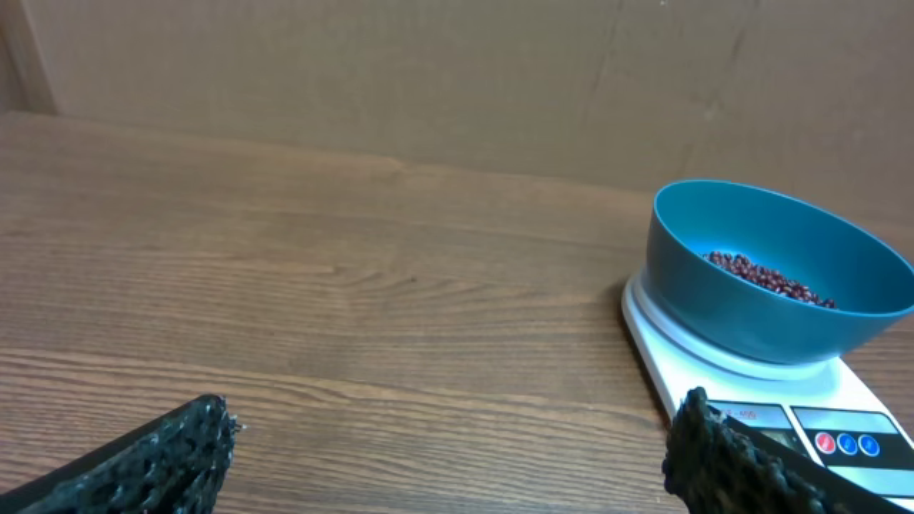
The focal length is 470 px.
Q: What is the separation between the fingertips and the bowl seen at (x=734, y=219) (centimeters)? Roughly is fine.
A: 39 centimetres
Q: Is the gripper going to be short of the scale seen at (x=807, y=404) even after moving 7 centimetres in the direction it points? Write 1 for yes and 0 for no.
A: 1
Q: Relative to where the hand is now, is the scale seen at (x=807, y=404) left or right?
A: right
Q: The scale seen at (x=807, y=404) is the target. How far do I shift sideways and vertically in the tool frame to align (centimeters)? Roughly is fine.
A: right: 23 centimetres, down: 15 centimetres
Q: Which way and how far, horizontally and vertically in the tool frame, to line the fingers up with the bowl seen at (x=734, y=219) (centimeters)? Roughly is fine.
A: right: 24 centimetres, down: 7 centimetres
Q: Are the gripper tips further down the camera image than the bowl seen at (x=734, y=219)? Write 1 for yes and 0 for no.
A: 1
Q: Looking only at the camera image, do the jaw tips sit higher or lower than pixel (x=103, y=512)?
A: higher
